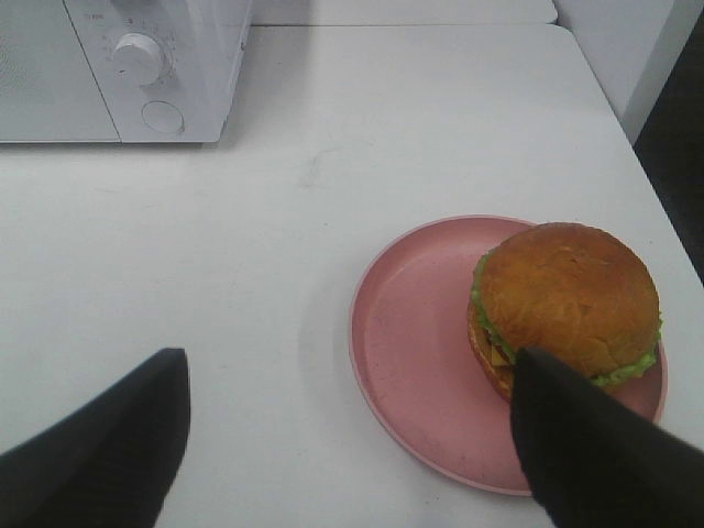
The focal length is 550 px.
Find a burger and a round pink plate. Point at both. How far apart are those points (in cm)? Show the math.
Burger: at (567, 300), depth ≈ 29.7 cm
Round pink plate: at (411, 340), depth ≈ 38.5 cm
Gap in the image plane ≈ 8.3 cm
Depth gap = 38.5 - 29.7 = 8.8 cm
Straight-line distance = √(gap in the image plane² + depth gap²) = √(8.3² + 8.8²) = 12.1 cm
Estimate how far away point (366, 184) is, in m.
0.500
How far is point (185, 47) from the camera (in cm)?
44.3
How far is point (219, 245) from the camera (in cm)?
45.5
